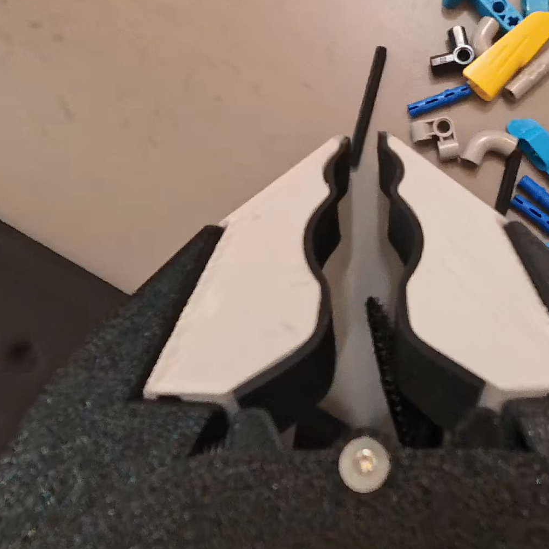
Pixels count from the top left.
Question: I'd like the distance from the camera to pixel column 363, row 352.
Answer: 164 millimeters.

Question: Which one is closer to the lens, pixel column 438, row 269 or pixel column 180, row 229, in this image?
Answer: Pixel column 438, row 269.

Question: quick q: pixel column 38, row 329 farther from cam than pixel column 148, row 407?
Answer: Yes.

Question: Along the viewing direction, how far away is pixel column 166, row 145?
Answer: 178 millimeters.

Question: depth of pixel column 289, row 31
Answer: 161 millimeters.

